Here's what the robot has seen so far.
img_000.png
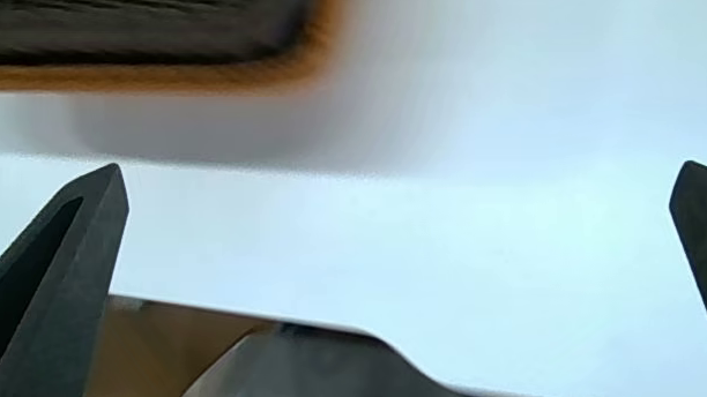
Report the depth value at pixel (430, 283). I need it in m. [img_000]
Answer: 0.439
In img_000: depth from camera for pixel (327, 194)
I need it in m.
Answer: 0.470
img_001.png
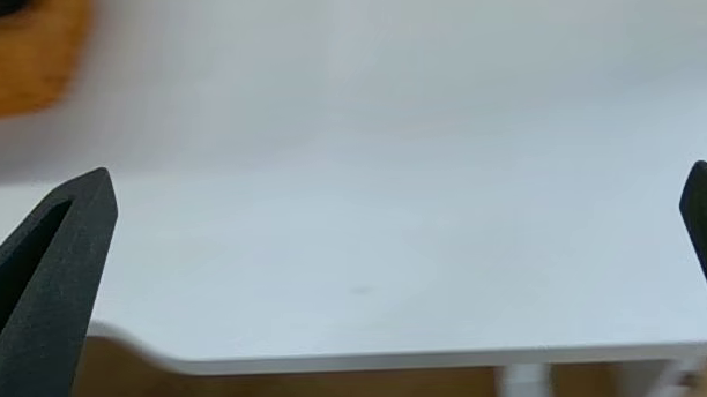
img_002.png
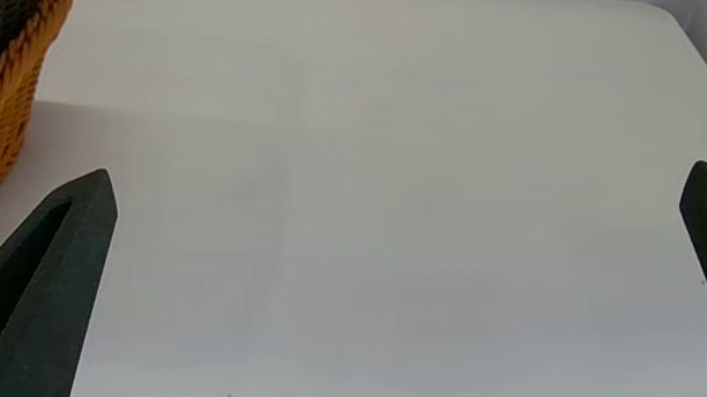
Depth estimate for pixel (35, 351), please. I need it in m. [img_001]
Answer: 0.091
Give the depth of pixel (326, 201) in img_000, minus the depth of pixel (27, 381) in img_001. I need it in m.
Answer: 0.380
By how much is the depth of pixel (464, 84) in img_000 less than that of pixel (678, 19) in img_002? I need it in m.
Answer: 0.233
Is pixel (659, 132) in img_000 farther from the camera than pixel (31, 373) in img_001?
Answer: yes
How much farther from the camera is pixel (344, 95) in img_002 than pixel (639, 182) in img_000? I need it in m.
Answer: 0.095
